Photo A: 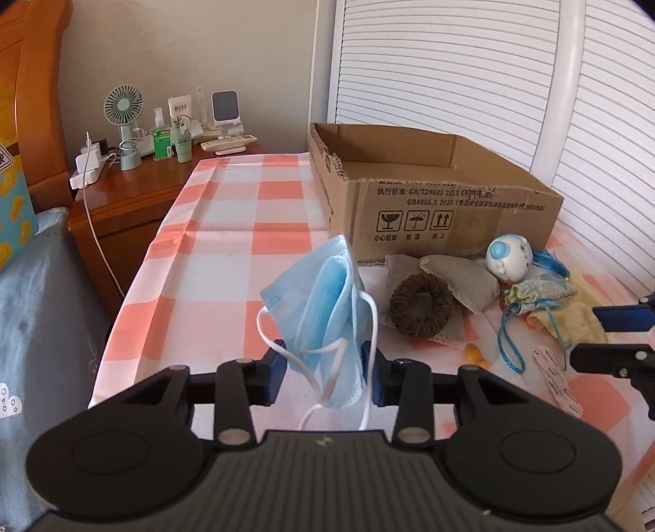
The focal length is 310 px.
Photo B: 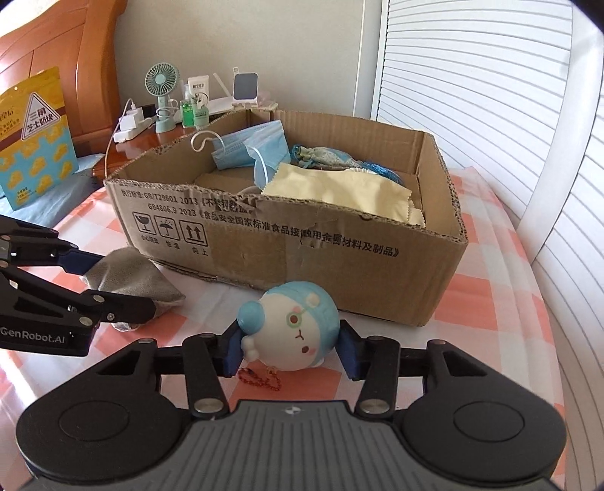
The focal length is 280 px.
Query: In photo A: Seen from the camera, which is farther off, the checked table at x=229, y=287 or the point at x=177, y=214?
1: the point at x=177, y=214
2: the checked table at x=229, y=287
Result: 1
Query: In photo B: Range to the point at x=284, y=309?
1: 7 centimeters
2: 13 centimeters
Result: 2
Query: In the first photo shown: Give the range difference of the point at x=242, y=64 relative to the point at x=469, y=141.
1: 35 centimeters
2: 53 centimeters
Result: 1
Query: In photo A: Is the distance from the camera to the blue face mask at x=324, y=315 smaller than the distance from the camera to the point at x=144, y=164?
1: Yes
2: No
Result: 1
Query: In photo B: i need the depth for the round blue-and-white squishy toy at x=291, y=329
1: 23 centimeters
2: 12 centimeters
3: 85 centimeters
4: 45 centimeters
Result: 2
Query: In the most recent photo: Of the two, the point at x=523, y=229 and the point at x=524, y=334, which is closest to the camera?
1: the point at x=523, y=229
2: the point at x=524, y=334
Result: 2
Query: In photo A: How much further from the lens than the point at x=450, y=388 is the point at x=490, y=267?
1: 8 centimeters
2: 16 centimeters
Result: 2
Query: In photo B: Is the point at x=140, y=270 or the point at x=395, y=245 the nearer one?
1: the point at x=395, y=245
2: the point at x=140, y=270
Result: 1
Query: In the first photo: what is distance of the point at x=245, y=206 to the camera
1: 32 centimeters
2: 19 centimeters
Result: 1
